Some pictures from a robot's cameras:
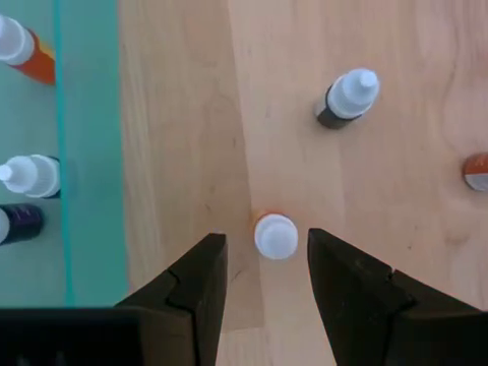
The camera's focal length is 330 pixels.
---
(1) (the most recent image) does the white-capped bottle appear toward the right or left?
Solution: Left
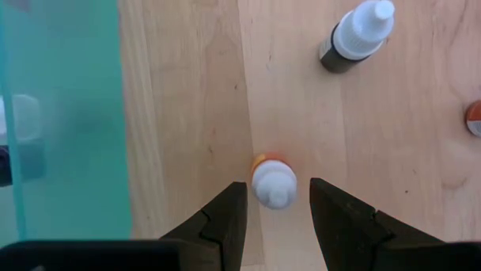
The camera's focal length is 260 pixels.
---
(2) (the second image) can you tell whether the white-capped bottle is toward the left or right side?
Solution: Right
